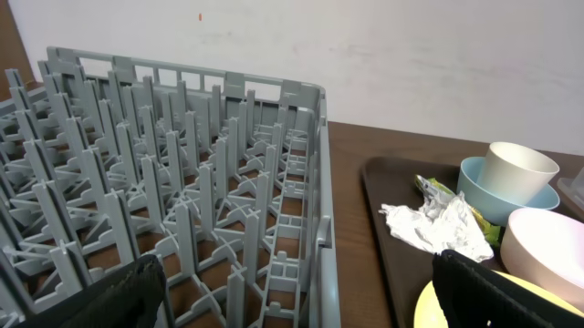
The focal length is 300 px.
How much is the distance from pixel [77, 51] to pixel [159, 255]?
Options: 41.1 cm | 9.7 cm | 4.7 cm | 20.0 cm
41.1 cm
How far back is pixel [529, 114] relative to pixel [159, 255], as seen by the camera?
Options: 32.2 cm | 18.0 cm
32.2 cm
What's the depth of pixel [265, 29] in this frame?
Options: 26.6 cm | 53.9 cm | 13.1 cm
53.9 cm
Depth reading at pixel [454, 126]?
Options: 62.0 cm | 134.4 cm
62.0 cm
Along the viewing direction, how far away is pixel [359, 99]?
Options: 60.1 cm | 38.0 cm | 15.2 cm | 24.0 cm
60.1 cm
